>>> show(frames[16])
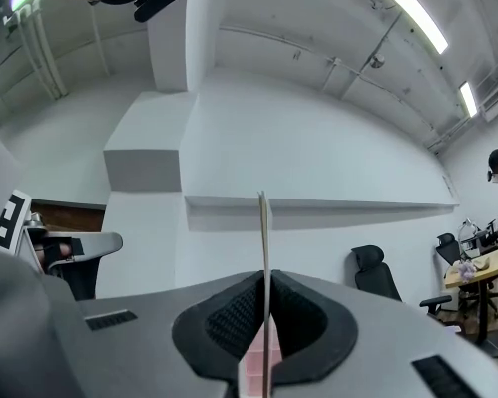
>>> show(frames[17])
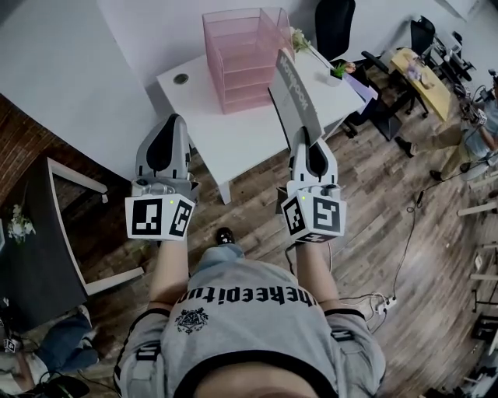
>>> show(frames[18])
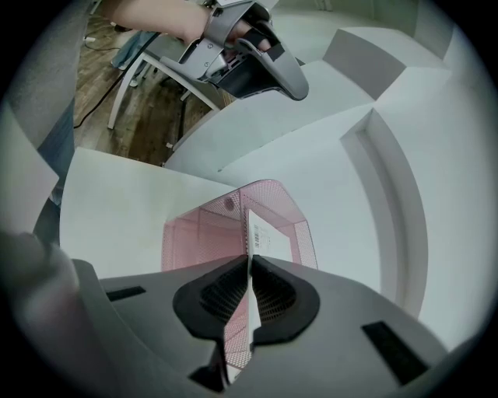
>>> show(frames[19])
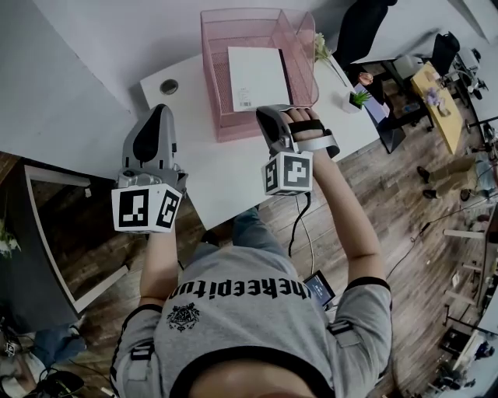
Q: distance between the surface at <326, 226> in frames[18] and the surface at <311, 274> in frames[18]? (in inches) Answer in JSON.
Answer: {"answer_in": 19.8}
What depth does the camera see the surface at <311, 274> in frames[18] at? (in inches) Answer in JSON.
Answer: {"answer_in": 2.7}
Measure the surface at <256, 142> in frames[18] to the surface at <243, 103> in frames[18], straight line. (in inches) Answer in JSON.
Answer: {"answer_in": 11.3}
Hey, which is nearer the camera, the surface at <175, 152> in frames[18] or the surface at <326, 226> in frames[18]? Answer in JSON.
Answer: {"answer": "surface at <326, 226> in frames[18]"}
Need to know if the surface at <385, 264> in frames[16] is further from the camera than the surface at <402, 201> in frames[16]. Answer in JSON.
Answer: {"answer": false}
